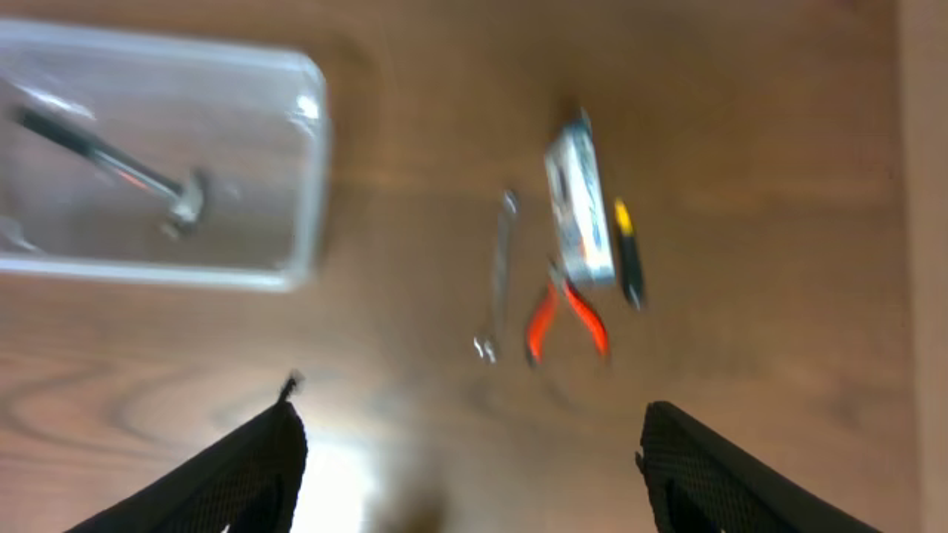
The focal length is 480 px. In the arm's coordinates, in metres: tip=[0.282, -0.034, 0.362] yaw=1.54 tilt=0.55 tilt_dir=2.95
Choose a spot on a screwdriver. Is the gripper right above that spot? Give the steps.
Screwdriver: pixel (630, 264)
Spot straight below the gripper: (433, 344)
Error right in the picture ≈ 0.199 m
Error up in the picture ≈ 0.082 m
Picture right, in the arm's axes = (cos(yaw), sin(yaw)) = (cos(1.54), sin(1.54)) = (0.031, 1.000)
Picture up, in the arm's axes = (-sin(yaw), cos(yaw)) = (-1.000, 0.031)
Move = error right · picture right + error up · picture up = 0.199 · (0.031, 1.000) + 0.082 · (-1.000, 0.031) = (-0.076, 0.202) m
New position = tip + move = (0.282, -0.034) + (-0.076, 0.202) = (0.206, 0.168) m
Length of the move = √((-0.076)² + 0.202²) = 0.216 m
Lined up (within 0.02 m)? 0.216 ≥ 0.02, so no
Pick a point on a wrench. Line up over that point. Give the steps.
Wrench: pixel (485, 341)
Spot straight below the gripper: (433, 344)
Error right in the picture ≈ 0.051 m
Error up in the picture ≈ 0.004 m
Picture right, in the arm's axes = (cos(yaw), sin(yaw)) = (cos(1.54), sin(1.54)) = (0.031, 1.000)
Picture up, in the arm's axes = (-sin(yaw), cos(yaw)) = (-1.000, 0.031)
Move = error right · picture right + error up · picture up = 0.051 · (0.031, 1.000) + 0.004 · (-1.000, 0.031) = (-0.002, 0.051) m
New position = tip + move = (0.282, -0.034) + (-0.002, 0.051) = (0.280, 0.017) m
Length of the move = √((-0.002)² + 0.051²) = 0.051 m
Lined up before moving (within 0.02 m)? 0.051 ≥ 0.02, so no
